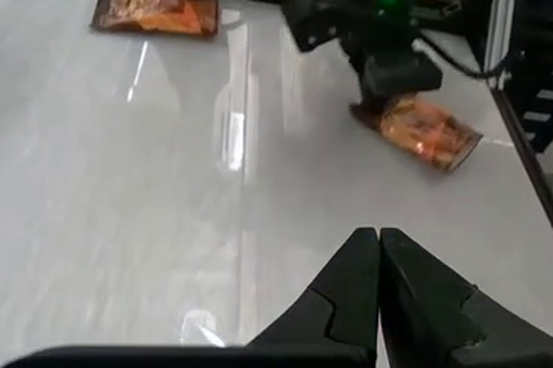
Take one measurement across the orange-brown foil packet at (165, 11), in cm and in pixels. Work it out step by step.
Physical size ~ 12.4 cm
Opposite edges: (95, 8), (218, 15)
Apparent size = sqrt((218 - 95)**2 + (15 - 8)**2) = 123 px
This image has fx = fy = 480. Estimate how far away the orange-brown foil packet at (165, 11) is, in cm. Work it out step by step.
Distance = focal length * physical size / apparent size = 480 * 12.4 / 123 = 48.4 cm
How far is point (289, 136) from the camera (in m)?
0.44
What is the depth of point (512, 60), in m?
0.68
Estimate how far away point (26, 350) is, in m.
0.28
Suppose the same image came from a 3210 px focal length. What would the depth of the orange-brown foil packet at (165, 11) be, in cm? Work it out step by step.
Distance = focal length * physical size / apparent size = 3210 * 12.4 / 123 = 323.6 cm
